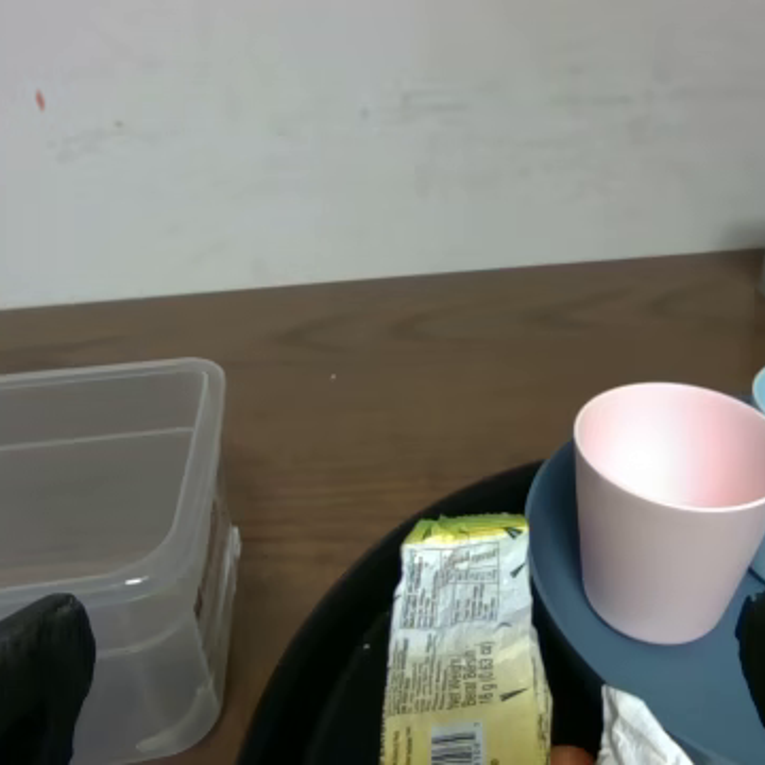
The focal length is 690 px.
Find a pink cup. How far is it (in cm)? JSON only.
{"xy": [685, 464], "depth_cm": 28.5}
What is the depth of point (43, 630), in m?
0.08
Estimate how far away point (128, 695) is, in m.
0.23
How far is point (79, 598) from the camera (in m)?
0.19
